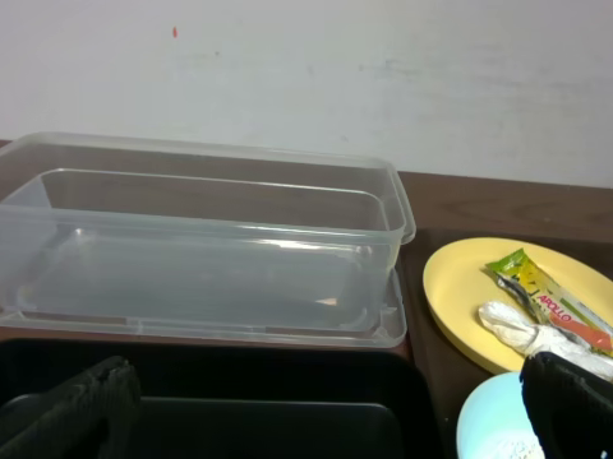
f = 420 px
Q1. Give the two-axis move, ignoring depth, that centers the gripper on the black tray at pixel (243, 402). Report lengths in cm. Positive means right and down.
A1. [-5.4, 14.5]

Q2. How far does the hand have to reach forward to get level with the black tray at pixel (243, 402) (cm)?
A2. 12.0

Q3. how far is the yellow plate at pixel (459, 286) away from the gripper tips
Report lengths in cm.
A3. 31.1

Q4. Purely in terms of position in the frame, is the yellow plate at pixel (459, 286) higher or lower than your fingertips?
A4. higher

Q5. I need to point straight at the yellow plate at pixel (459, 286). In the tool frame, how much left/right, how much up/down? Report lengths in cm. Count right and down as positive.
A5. [12.1, 14.1]

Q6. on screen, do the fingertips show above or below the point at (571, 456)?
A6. above

